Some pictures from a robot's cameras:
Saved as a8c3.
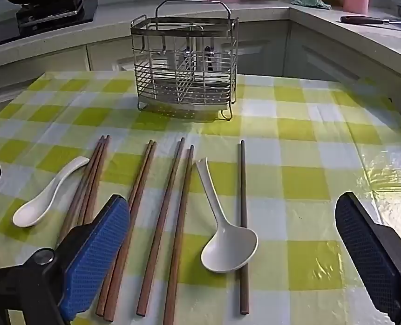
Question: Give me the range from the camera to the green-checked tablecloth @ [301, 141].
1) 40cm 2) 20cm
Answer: 1)

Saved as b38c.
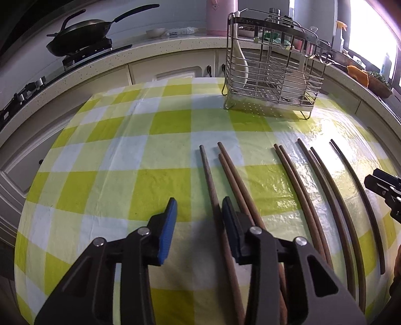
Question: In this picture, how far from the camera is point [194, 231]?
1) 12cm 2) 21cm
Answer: 1)

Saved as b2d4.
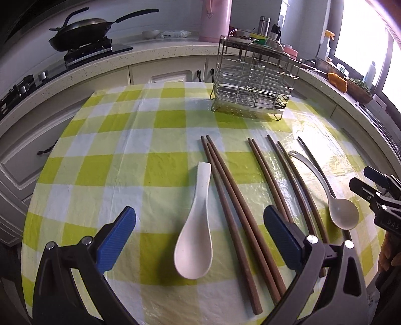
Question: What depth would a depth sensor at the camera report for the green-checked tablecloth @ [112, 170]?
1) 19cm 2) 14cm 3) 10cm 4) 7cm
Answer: 1)

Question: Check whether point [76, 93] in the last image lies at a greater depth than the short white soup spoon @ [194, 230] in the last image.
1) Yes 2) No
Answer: 1)

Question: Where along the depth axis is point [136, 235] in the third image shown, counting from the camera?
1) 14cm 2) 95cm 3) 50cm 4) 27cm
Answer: 1)

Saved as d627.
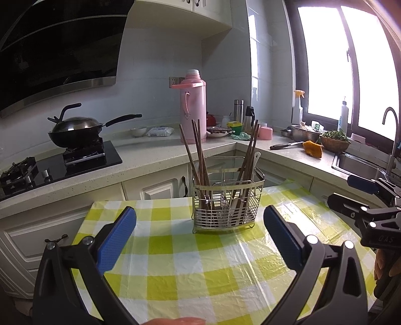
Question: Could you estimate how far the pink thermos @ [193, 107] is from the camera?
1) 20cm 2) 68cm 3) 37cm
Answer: 2)

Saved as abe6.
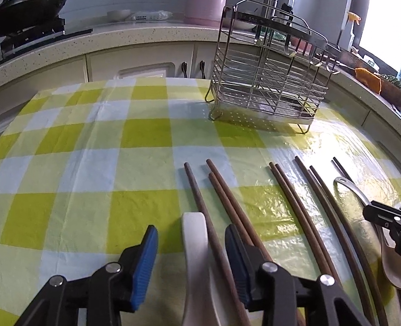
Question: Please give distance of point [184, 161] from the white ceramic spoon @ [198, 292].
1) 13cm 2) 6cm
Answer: 1)

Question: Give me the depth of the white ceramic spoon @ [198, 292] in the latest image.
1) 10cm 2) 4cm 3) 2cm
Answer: 1)

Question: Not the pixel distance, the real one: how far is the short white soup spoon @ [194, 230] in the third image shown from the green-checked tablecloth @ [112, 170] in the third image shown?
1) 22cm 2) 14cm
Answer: 2)

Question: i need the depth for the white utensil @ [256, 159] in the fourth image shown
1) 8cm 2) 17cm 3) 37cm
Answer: 3)

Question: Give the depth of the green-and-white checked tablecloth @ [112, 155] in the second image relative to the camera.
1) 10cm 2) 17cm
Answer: 2)

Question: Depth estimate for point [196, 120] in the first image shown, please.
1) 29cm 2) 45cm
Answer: 2)

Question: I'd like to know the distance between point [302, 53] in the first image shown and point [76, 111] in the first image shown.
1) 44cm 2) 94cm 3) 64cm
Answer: 3)

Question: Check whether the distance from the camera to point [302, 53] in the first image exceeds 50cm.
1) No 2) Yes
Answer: 2)

